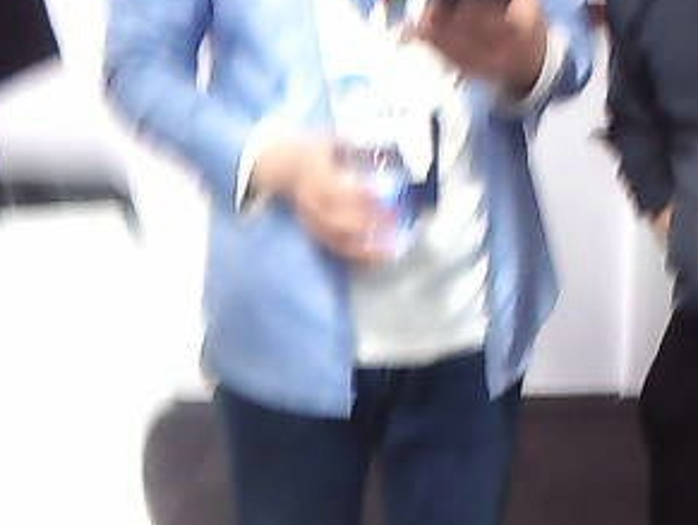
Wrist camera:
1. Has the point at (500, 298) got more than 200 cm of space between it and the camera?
No.
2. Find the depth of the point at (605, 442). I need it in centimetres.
I'd say 310.7 cm.
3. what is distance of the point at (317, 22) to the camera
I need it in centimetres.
Maybe 106.0 cm.
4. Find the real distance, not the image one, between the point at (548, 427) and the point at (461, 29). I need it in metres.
Estimated: 2.490 m.
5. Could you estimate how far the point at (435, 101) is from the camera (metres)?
The point at (435, 101) sits about 1.094 m away.
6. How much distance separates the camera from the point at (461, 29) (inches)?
Approximately 36.5 in.
